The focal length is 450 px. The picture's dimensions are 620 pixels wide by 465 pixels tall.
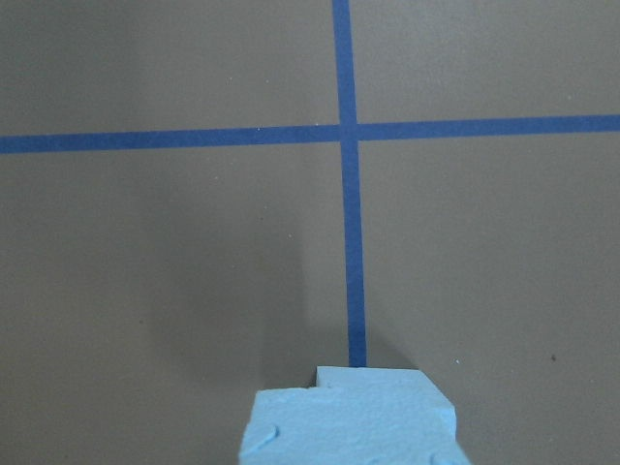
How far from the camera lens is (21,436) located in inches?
9.76

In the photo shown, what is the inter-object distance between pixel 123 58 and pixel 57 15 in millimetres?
45

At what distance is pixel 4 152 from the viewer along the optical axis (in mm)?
252

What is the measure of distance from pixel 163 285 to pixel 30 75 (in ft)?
0.46

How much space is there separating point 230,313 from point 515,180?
180 millimetres

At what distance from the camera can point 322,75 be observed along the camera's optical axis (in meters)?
0.26

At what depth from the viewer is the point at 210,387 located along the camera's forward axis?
0.825 feet

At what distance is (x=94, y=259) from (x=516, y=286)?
23.9 centimetres

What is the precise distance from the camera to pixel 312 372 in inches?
9.97

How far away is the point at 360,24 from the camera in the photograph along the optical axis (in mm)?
258

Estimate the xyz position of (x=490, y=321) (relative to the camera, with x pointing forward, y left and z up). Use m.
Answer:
(0.256, -0.103, -0.049)

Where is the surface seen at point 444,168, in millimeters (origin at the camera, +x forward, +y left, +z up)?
(258, -77, 38)

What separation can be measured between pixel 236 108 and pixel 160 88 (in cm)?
4.5

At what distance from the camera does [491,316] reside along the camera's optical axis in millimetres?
256

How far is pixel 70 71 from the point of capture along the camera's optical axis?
0.25 meters

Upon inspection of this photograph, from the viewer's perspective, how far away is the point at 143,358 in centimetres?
25.1

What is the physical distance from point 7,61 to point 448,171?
0.846 feet

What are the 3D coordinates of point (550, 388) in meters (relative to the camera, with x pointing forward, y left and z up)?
(0.256, -0.138, -0.088)
